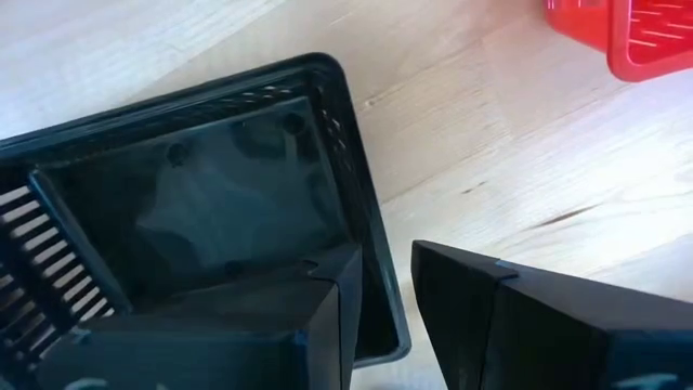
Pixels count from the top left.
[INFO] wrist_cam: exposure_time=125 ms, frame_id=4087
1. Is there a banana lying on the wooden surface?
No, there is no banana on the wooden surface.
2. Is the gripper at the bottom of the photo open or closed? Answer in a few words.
It is open.
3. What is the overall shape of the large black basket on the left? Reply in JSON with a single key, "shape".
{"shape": "rectangular with rounded corners"}
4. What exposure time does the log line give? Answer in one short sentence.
The exposure time is 125 ms.
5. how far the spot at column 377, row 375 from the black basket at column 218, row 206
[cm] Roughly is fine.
16 cm
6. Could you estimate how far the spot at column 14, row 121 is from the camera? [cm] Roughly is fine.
15 cm
